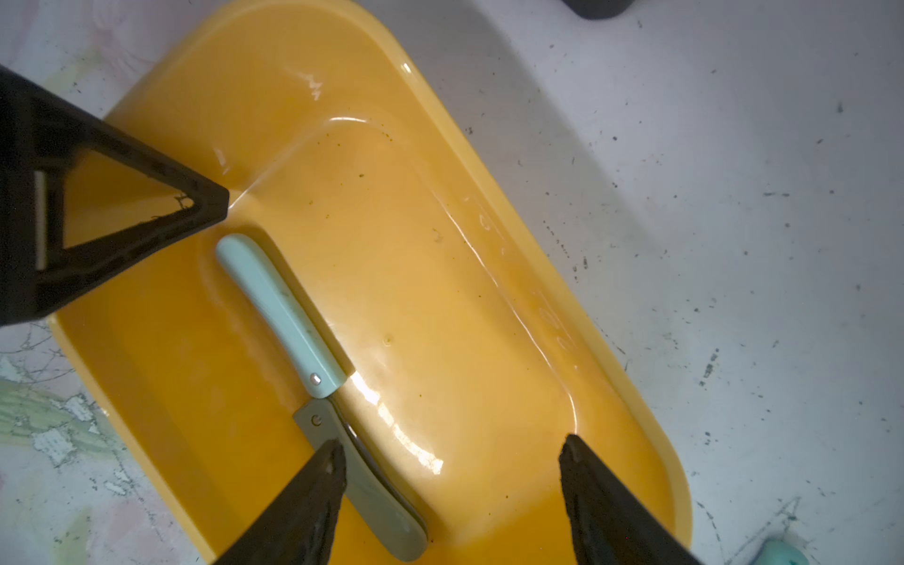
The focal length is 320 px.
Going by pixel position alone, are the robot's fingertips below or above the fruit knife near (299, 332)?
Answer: The robot's fingertips appear below the fruit knife near (299, 332) in the camera image.
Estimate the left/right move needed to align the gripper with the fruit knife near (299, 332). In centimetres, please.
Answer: For the fruit knife near (299, 332): 8.0 cm left.
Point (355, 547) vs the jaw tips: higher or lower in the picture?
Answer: Point (355, 547) is lower in the picture.
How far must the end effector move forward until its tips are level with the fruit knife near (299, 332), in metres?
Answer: 0.075 m or so.
